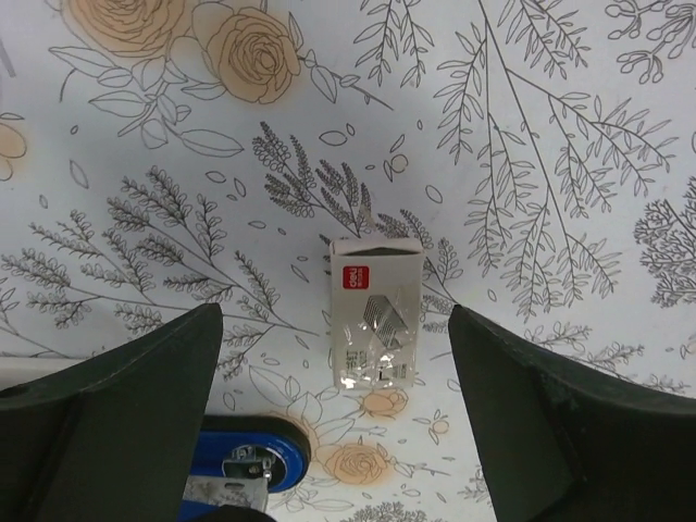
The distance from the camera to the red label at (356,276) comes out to fourteen centimetres.
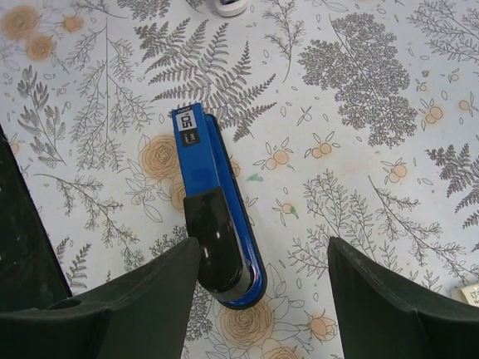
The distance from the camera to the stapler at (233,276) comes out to eighteen centimetres.
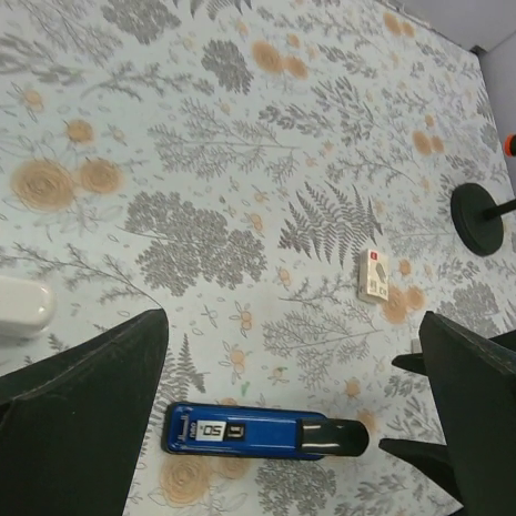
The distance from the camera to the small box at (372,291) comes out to forty-six centimetres.
